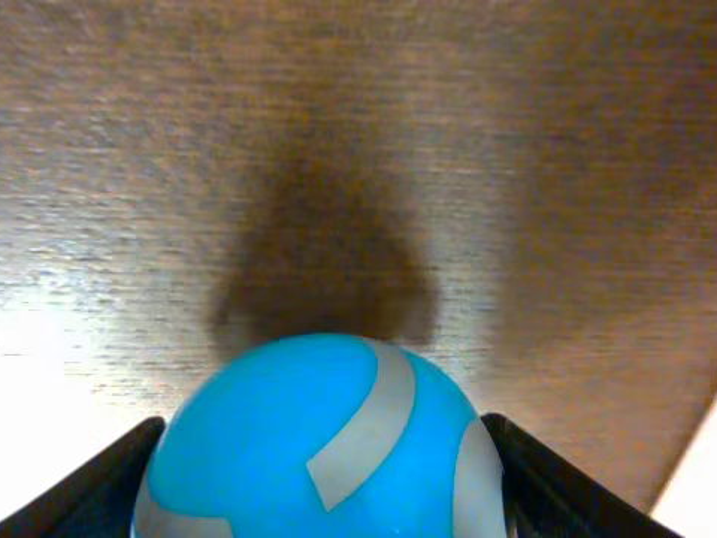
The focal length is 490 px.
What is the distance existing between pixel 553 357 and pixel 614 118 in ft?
0.175

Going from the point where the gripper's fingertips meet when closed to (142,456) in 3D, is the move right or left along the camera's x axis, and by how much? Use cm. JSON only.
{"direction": "left", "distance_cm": 2.9}

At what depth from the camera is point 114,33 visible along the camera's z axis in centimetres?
7.4

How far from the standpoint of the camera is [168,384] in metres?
0.108

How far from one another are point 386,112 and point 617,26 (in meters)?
0.039

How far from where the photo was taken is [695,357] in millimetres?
117

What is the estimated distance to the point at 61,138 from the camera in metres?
0.080

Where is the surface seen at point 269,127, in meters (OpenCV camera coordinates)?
(-0.015, -0.024, 0.083)

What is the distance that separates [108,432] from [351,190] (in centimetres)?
8.4

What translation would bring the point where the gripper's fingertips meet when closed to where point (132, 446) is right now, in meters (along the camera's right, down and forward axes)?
(-0.031, -0.005, -0.017)

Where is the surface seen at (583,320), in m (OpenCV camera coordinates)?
(0.049, 0.011, 0.109)

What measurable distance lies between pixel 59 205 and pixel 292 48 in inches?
2.01

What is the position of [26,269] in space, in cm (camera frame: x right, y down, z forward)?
(-6.5, 0.0, 9.1)

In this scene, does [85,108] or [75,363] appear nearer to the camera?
[85,108]

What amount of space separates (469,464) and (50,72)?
0.285ft

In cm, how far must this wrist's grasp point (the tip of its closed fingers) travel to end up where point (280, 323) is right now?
2.6

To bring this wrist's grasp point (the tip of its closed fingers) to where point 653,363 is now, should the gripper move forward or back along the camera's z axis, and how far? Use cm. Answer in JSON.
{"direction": "forward", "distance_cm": 2.2}

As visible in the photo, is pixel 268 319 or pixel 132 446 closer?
pixel 132 446

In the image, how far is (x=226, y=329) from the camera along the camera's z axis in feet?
0.334

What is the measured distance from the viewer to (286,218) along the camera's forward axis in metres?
0.091

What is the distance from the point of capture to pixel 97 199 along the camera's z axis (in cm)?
8.6

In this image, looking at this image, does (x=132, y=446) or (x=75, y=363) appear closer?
(x=132, y=446)

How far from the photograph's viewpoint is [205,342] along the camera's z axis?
4.05 inches

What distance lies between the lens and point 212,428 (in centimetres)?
6.1
